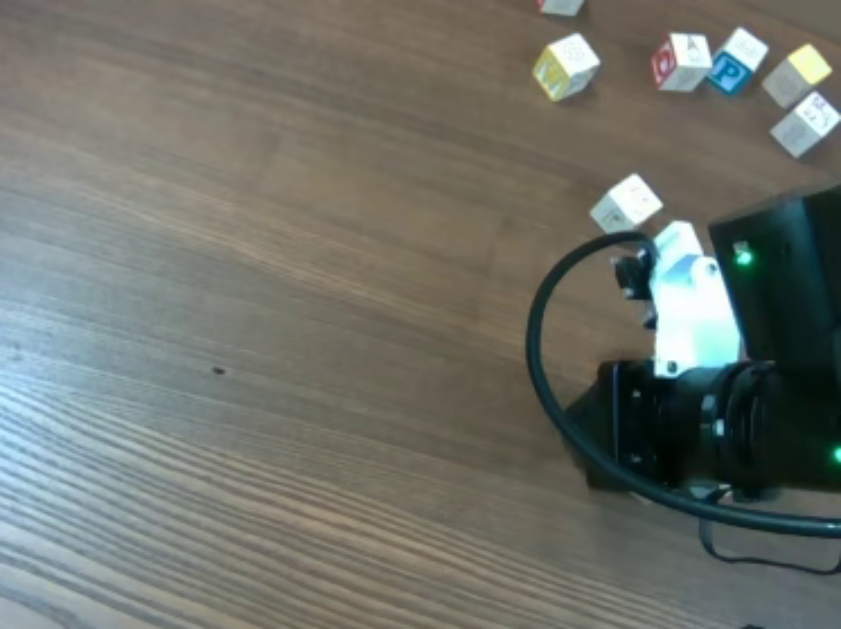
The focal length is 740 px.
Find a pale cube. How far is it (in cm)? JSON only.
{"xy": [810, 122], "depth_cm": 55.1}
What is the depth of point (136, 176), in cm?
46.8
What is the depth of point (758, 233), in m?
0.27
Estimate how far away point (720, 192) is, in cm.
55.1
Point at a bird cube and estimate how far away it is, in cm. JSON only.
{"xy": [569, 64], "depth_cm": 52.2}
